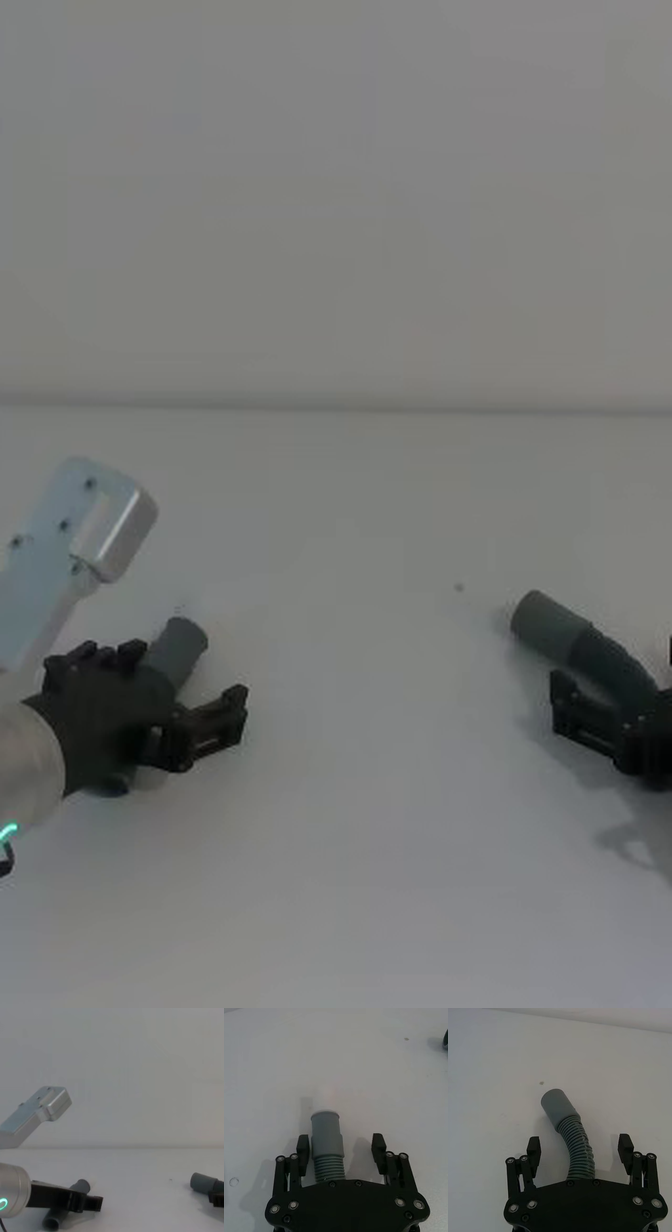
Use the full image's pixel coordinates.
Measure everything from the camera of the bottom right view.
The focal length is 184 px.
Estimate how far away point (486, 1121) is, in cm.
19.2
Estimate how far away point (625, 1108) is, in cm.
19.8
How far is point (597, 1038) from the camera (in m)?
0.272
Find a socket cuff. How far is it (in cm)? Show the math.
Location: (555, 1103)
Endpoints: (547, 1115), (569, 1102)
Size in the image = sqrt((569 - 547)^2 + (1115 - 1102)^2) = 26 px
Physical size: about 2.5 cm
Distance from the camera = focal length * physical size / size in the image = 184 * 2.5 / 26 = 17.7 cm
